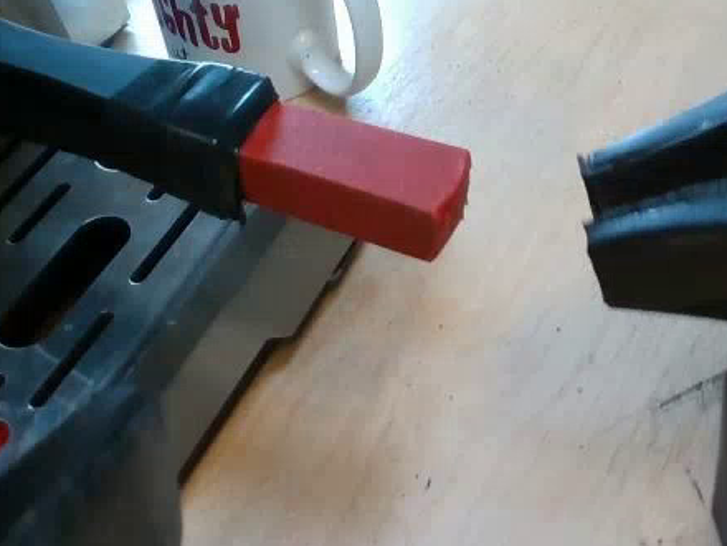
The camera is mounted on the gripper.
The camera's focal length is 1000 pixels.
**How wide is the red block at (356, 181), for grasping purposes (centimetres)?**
2.3 centimetres wide.

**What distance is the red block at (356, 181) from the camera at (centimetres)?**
Estimated at 20.3 centimetres.

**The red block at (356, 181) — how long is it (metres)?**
Approximately 0.048 metres.

